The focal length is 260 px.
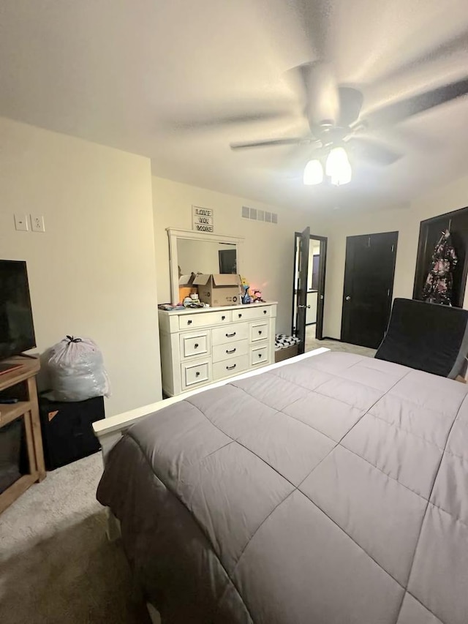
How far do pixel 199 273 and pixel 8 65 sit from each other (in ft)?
6.93

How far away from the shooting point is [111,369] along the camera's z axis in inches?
87.5

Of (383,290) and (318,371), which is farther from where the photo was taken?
(383,290)

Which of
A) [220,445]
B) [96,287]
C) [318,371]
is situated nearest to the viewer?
[220,445]

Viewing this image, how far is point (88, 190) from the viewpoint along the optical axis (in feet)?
6.50

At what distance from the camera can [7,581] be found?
115 centimetres

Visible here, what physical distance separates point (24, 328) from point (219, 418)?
145 centimetres

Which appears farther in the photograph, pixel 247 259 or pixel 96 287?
pixel 247 259

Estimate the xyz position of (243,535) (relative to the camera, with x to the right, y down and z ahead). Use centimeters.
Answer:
(3, 57, 66)

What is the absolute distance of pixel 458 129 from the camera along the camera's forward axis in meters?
1.77

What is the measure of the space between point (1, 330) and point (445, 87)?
274 centimetres

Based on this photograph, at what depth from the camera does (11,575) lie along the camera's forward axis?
117cm

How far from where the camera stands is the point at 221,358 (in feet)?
9.59

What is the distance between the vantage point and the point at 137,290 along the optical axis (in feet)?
7.52

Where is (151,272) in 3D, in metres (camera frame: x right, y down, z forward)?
(-0.76, -0.36, 2.35)

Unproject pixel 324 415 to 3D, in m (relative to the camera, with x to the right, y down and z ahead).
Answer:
(0.40, 0.46, 1.14)

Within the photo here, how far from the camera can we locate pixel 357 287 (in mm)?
4469

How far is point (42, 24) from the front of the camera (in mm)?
1034

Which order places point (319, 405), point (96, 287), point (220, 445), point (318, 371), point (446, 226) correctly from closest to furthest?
1. point (220, 445)
2. point (319, 405)
3. point (318, 371)
4. point (96, 287)
5. point (446, 226)

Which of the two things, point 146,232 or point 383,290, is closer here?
point 146,232

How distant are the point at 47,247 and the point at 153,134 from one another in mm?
1109

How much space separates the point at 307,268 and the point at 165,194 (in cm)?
205

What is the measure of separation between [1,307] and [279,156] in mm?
2236
